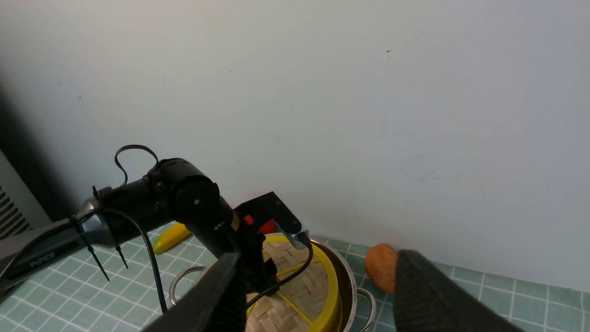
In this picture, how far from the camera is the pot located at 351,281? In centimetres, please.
Maybe 66.0 centimetres.
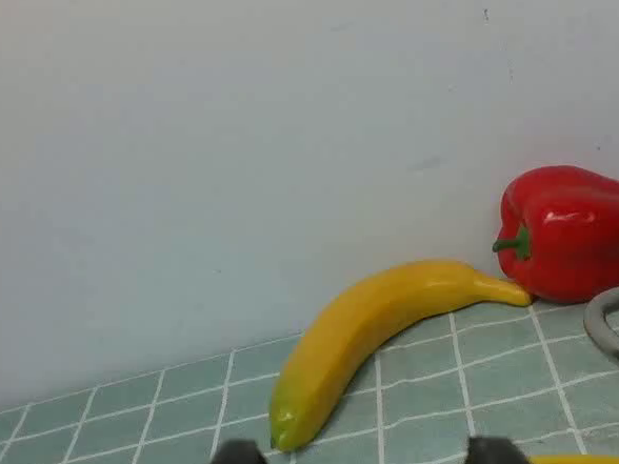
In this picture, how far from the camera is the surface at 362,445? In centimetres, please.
Maybe 46.9 centimetres.
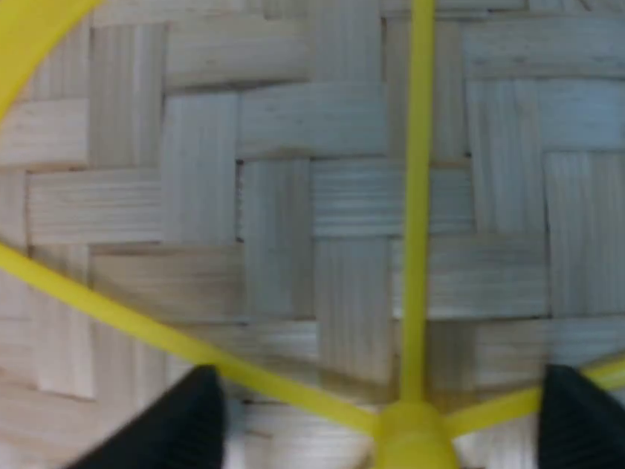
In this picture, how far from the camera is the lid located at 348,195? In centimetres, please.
Maybe 12.1 centimetres.
